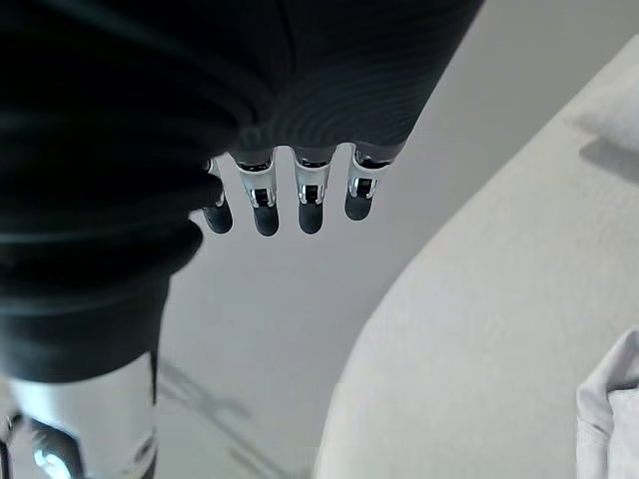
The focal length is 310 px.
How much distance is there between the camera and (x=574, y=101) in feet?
1.269

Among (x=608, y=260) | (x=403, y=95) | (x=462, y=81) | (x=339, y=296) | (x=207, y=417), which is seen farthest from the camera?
(x=207, y=417)

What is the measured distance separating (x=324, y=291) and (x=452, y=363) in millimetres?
254

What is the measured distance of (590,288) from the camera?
0.327m

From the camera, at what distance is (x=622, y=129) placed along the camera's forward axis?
332 millimetres

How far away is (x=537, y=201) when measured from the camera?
1.224 feet

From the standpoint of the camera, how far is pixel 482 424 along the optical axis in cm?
35.0

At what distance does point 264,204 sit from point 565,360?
36.2 centimetres

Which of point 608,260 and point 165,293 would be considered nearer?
point 165,293

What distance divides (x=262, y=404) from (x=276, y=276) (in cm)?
29.8

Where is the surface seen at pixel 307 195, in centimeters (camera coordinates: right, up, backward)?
(0.1, 3.3, -17.1)

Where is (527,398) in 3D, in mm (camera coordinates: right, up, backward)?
(243, -156, -343)

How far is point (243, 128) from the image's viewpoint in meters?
0.073

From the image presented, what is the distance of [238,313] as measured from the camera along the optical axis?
651mm

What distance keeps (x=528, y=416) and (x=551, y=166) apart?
0.288 m

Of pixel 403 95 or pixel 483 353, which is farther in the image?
pixel 483 353

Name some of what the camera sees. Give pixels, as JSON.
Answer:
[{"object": "garment", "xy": [613, 405]}, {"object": "backrest", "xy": [480, 299]}]

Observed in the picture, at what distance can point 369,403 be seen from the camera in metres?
0.372
